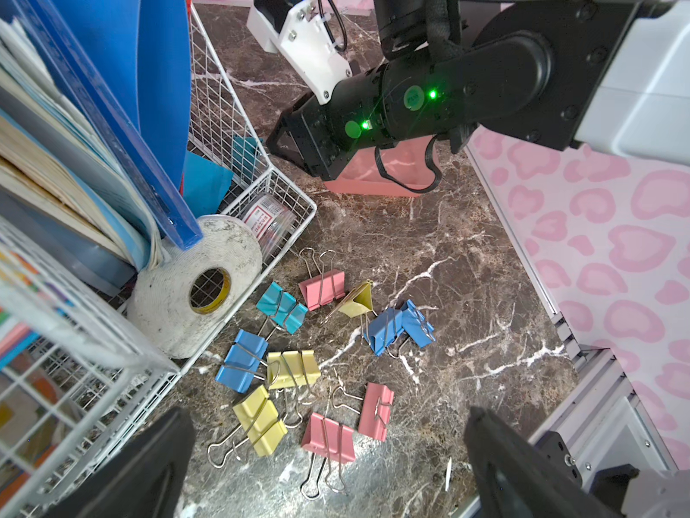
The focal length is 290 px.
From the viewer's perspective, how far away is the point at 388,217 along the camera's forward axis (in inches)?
16.85

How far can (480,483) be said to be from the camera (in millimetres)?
94

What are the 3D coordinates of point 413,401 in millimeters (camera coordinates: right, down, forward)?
(82, 163, 359)

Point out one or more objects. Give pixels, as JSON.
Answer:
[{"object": "tape roll", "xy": [198, 287]}, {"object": "white wire organiser", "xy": [264, 179]}, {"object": "dusty-pink storage box", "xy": [372, 177]}]

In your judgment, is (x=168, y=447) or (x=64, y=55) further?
(x=64, y=55)

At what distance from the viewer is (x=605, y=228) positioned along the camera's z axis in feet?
1.659

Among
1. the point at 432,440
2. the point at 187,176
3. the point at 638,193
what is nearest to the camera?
the point at 187,176

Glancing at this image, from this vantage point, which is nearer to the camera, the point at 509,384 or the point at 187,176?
the point at 187,176

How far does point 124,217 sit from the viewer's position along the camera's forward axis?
0.633 ft

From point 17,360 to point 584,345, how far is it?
751 mm

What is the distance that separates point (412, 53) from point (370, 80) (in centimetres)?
3.3

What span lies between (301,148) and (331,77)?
0.056m

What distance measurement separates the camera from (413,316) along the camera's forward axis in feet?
1.245

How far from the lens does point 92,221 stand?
0.162 m

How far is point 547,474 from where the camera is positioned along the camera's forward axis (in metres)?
0.071

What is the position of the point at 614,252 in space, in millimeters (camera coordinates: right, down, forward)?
(443, -10, 504)

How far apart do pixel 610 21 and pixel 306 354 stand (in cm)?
30.8

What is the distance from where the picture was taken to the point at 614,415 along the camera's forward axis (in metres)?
0.495
